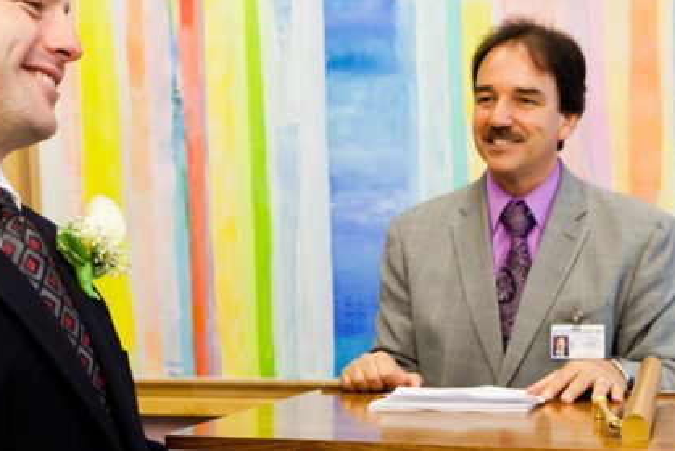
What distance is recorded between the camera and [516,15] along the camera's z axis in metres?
3.39

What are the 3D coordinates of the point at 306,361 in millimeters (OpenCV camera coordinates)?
(-107, 479, 3655)

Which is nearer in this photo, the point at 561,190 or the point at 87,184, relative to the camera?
the point at 561,190

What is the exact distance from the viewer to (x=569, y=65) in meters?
3.06

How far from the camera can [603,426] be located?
6.28ft

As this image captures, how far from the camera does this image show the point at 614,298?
9.16 ft

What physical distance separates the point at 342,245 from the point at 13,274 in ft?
6.68

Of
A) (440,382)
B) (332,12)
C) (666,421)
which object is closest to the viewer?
(666,421)

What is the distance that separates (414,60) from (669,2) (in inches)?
32.0

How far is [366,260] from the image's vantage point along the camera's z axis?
359 cm

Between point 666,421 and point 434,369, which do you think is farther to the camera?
point 434,369

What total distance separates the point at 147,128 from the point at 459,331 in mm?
1538

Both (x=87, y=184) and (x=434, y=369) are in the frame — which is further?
(x=87, y=184)

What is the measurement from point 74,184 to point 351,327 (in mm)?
1177

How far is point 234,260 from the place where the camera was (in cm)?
373

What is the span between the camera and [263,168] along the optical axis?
3694 millimetres

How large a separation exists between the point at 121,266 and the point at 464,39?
1767 mm

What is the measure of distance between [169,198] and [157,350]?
1.81ft

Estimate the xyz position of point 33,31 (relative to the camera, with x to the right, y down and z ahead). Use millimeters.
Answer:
(-543, -342, 1938)

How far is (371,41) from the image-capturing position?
11.7 ft

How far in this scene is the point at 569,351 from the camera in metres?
2.71

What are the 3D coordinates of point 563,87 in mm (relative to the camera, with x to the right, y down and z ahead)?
(646, -389, 3042)

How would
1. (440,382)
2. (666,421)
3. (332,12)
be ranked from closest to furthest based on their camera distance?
1. (666,421)
2. (440,382)
3. (332,12)
